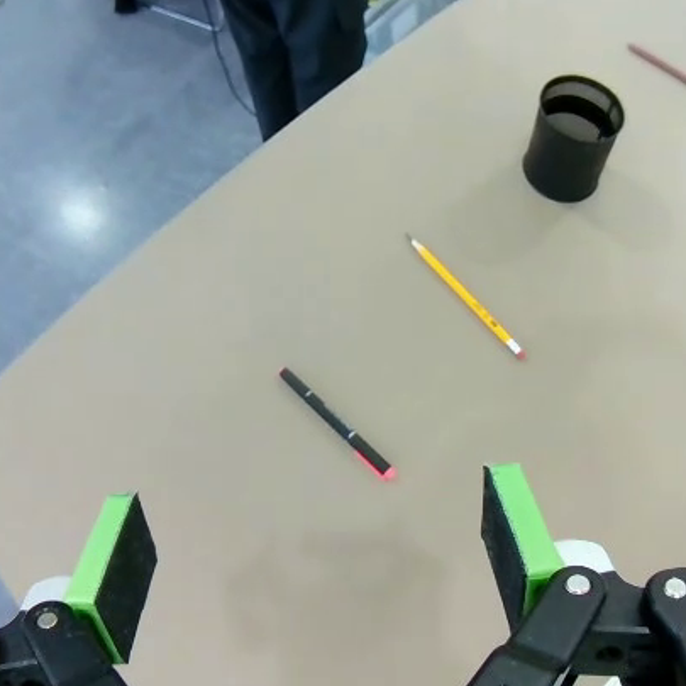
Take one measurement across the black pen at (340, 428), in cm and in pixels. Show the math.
True size ≈ 13.6 cm
Endpoints: (280, 371), (393, 478)
Size in the image = sqrt((393 - 280)^2 + (478 - 371)^2) = 156 px
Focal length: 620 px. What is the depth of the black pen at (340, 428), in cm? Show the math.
Depth = focal length * true size / size in the image = 620 * 13.6 / 156 = 54.1 cm
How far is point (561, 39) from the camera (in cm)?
65.9
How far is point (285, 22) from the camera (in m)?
1.093
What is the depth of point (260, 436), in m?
0.531
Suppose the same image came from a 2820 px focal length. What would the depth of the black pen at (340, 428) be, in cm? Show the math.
Depth = focal length * true size / size in the image = 2820 * 13.6 / 156 = 245.8 cm
